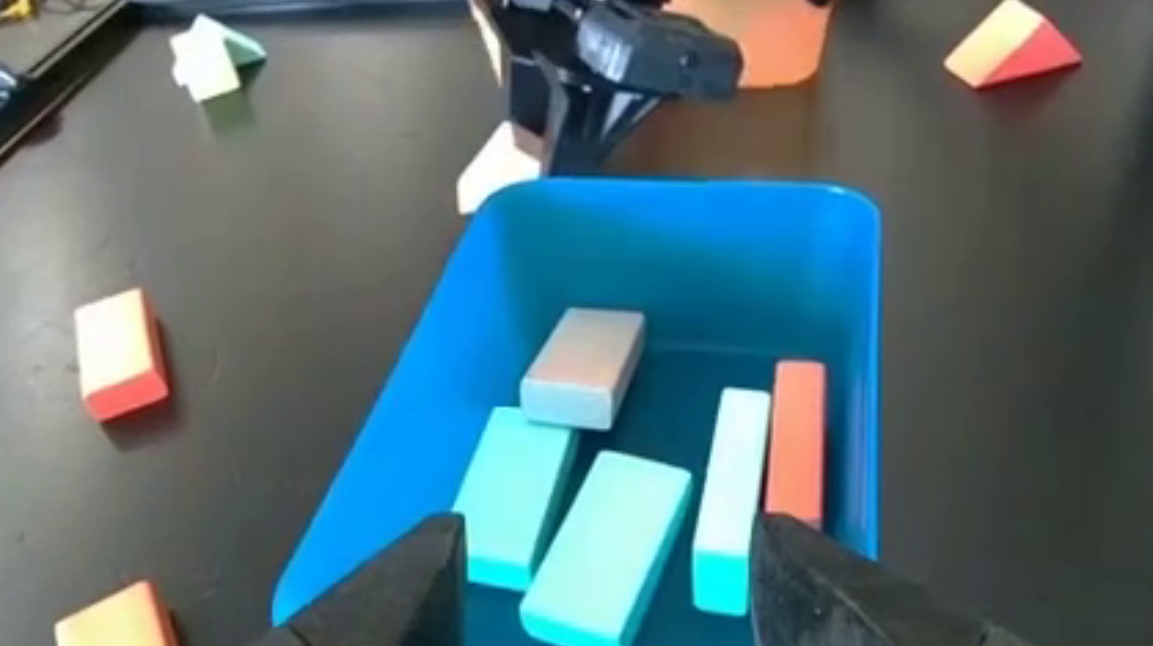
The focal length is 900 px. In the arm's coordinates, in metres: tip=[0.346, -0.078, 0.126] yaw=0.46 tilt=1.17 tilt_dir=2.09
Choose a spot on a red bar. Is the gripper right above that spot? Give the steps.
Red bar: pixel (799, 438)
Going straight down, the gripper lands: below the image
Error right in the image ≈ 0.050 m
Error up in the image ≈ 0.112 m
Image right, in the arm's axes = (cos(yaw), sin(yaw)) = (cos(0.46), sin(0.46)) = (0.896, 0.444)
Image up, in the arm's axes = (-sin(yaw), cos(yaw)) = (-0.444, 0.896)
Move = error right × image right + error up × image up = 0.050 × (0.896, 0.444) + 0.112 × (-0.444, 0.896) = (-0.005, 0.123) m
New position = tip + move = (0.346, -0.078) + (-0.005, 0.123) = (0.341, 0.045) m
Distance to move = √((-0.005)² + 0.123²) = 0.123 m
Lined up (within 0.02 m)? 0.123 ≥ 0.02, so no
